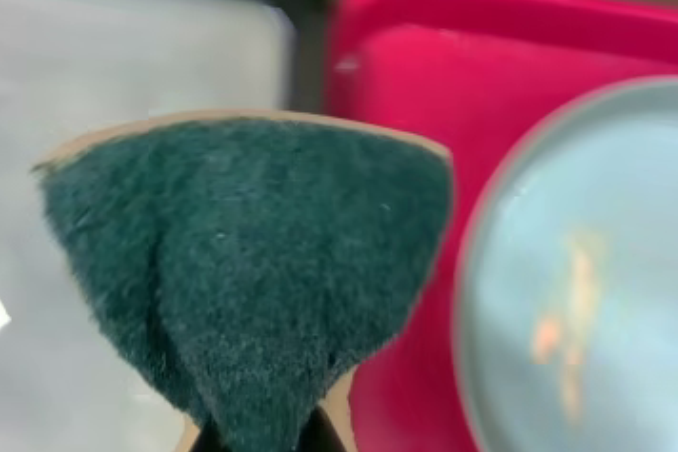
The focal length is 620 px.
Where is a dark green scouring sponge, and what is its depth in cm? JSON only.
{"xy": [246, 227], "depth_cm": 8.0}
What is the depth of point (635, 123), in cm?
24.2
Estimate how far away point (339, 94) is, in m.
0.235
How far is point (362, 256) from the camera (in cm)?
8.2
